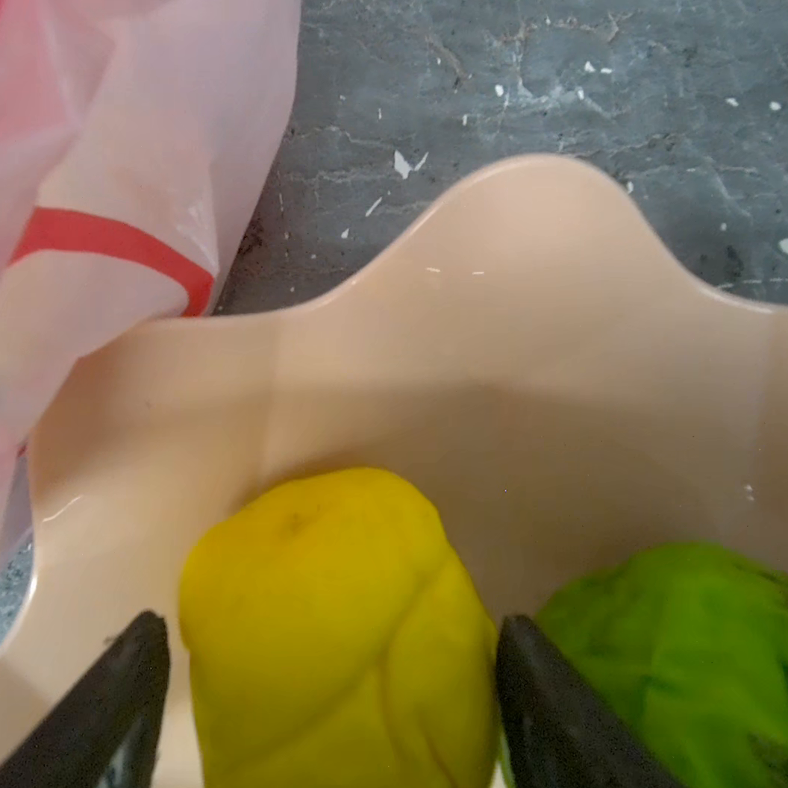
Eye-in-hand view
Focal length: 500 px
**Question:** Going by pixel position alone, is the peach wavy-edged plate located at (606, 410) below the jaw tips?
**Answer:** No.

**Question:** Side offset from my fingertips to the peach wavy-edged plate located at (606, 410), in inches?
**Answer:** Right 2.7 inches.

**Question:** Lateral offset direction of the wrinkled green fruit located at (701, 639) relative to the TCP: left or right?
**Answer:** Right.

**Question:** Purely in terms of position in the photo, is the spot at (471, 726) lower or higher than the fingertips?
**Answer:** Lower.

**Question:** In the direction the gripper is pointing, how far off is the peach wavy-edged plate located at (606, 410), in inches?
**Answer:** About 1.7 inches.

